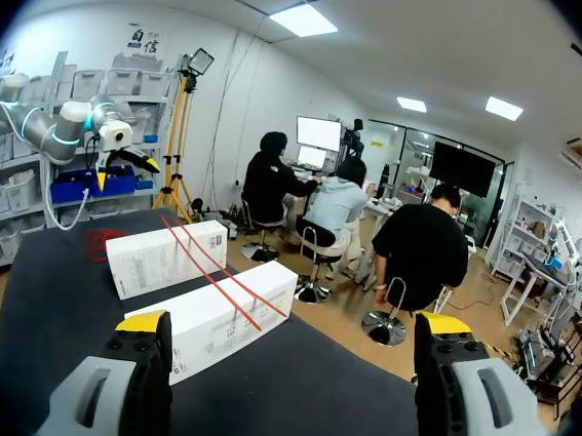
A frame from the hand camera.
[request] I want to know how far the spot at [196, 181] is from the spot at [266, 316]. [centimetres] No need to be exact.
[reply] 254 cm
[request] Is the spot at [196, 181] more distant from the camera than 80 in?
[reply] yes
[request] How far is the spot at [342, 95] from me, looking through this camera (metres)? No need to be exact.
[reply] 4.23 m
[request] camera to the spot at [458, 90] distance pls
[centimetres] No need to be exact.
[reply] 208 cm
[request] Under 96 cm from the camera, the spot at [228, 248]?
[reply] no
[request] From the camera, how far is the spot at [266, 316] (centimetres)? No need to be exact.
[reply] 33 cm
